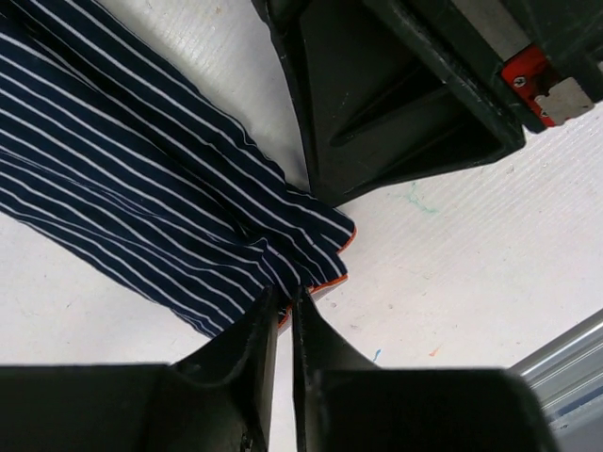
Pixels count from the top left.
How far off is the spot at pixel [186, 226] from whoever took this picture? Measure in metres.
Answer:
0.15 metres
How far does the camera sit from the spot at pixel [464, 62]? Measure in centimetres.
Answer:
7 centimetres
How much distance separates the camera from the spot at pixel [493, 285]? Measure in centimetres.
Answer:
20 centimetres
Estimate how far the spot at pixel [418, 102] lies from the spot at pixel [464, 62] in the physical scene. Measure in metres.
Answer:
0.02 metres
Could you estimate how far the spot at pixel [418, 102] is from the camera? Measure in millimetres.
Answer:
91 millimetres
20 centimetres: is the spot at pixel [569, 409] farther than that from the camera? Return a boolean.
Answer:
true
